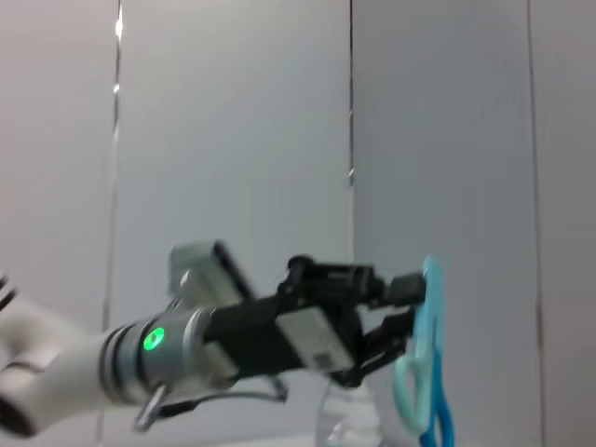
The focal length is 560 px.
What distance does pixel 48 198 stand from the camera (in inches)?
31.10

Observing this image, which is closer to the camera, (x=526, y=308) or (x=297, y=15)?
(x=526, y=308)

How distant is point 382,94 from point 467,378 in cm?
46.8

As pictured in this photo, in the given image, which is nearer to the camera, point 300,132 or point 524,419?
point 524,419

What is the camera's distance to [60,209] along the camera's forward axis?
796 mm

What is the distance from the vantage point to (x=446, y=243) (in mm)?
768

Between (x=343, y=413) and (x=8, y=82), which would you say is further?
(x=8, y=82)

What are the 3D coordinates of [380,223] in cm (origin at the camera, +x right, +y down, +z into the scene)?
(12.4, -0.3, 91.7)

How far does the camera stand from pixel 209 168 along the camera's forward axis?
0.89 m

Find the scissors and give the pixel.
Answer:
[419,372]

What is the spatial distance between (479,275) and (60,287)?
0.56 meters

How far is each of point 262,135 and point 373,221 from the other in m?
0.23

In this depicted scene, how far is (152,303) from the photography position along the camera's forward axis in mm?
841

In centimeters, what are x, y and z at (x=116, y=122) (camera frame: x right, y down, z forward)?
(-27.7, -15.2, 83.9)

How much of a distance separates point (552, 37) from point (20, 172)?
0.69 metres

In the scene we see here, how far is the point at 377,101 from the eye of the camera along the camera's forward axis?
941 mm

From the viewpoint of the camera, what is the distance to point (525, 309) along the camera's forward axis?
64.1 centimetres

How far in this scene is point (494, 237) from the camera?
27.14 inches
